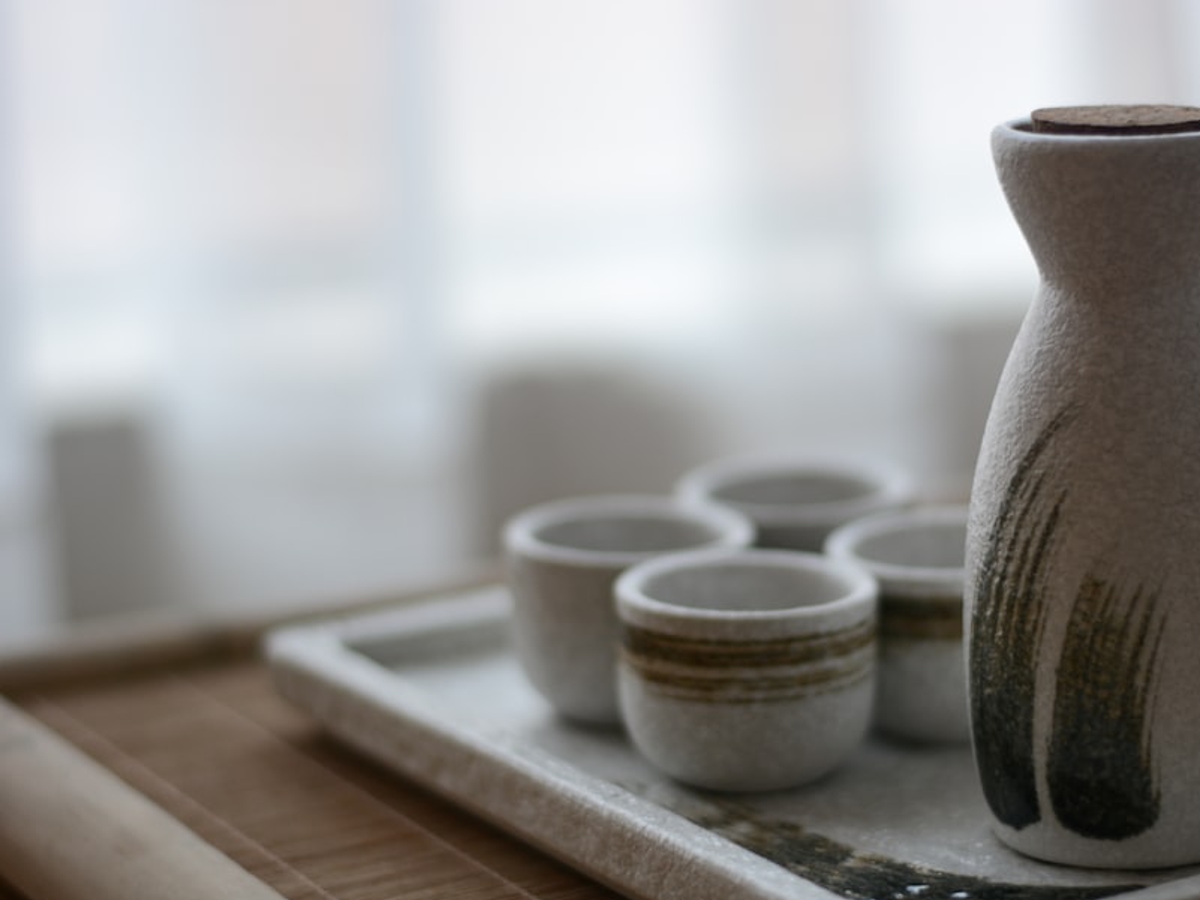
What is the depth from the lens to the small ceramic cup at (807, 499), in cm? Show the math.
Opposite edges: (675, 489), (909, 501)
Real size across the view ≈ 5.5 cm
Size in pixels = sqrt((909 - 675)^2 + (501 - 489)^2) = 234 px
Focal length ≈ 4080 px
Depth = focal length * real size / size in pixels = 4080 * 5.5 / 234 = 95.9 cm
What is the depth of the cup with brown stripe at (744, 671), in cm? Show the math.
Opposite edges: (617, 666), (877, 666)
Real size across the view ≈ 5.2 cm
Size in pixels = 877 - 617 = 260 px
Depth = focal length * real size / size in pixels = 4080 * 5.2 / 260 = 81.6 cm
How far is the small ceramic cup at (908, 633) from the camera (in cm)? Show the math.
Opposite edges: (895, 510), (898, 740)
Real size across the view ≈ 4.8 cm
Size in pixels = sqrt((898 - 895)^2 + (740 - 510)^2) = 230 px
Depth = focal length * real size / size in pixels = 4080 * 4.8 / 230 = 85.1 cm
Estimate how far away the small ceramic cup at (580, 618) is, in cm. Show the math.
Opposite edges: (501, 542), (753, 542)
Real size across the view ≈ 5.4 cm
Size in pixels = 753 - 501 = 252 px
Depth = focal length * real size / size in pixels = 4080 * 5.4 / 252 = 87.4 cm
